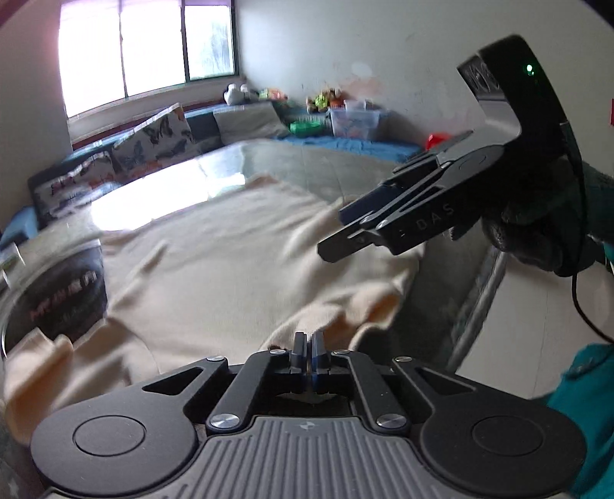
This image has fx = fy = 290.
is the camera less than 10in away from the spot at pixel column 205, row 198 no
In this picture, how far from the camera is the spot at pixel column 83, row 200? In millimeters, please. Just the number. 1263
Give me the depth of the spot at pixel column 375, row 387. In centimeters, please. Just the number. 7.5
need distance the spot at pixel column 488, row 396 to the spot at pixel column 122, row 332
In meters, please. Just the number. 0.234
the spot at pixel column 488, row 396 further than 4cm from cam yes
